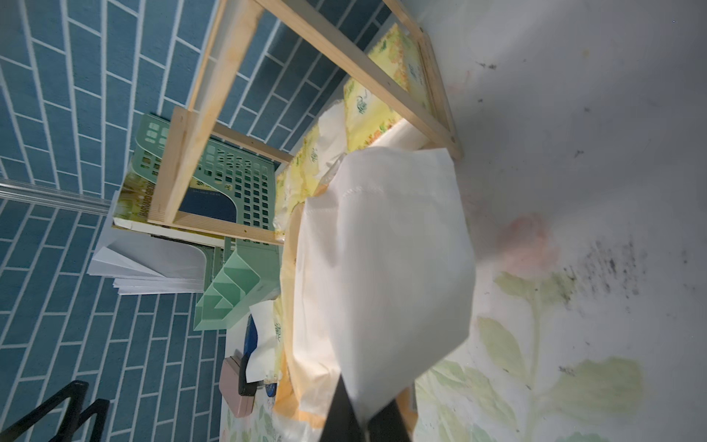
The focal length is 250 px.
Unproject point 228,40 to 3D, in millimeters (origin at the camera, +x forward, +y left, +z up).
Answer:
(144, 75, 102)

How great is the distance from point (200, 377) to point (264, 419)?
35.9cm

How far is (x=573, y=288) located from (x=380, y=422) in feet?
0.61

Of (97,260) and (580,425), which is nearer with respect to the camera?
(580,425)

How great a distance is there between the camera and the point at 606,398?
0.513 ft

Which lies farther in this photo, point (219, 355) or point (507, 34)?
point (219, 355)

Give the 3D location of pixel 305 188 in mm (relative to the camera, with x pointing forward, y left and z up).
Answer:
(364, 76, 55)

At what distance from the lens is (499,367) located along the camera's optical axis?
202mm

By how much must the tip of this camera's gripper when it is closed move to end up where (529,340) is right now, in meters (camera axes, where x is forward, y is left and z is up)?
(0.095, -0.131, -0.029)

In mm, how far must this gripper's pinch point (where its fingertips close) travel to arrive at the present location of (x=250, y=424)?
586

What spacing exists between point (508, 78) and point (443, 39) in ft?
0.38

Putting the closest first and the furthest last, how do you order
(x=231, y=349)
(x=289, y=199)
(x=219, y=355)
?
1. (x=289, y=199)
2. (x=231, y=349)
3. (x=219, y=355)

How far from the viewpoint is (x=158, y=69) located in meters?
0.44

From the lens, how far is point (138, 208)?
1.611 ft

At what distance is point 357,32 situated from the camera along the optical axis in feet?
1.46

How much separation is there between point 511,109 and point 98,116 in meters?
0.72

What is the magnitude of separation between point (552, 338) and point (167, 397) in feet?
2.81

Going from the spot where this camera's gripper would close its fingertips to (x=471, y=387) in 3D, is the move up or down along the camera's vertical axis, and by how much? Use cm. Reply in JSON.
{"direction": "down", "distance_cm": 7.7}

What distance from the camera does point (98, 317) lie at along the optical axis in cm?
61.7

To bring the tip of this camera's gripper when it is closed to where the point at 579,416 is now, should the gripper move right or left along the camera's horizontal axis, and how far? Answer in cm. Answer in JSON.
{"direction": "right", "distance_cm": 14.6}

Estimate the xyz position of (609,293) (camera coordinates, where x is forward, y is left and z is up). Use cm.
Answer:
(16.4, -16.7, -4.0)

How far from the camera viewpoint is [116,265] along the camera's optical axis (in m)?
0.57

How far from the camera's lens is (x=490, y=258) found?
223 mm

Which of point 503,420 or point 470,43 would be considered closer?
point 503,420

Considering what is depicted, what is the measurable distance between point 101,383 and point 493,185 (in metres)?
0.89

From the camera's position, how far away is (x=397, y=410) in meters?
0.07

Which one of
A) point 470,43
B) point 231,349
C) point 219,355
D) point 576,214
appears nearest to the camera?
point 576,214
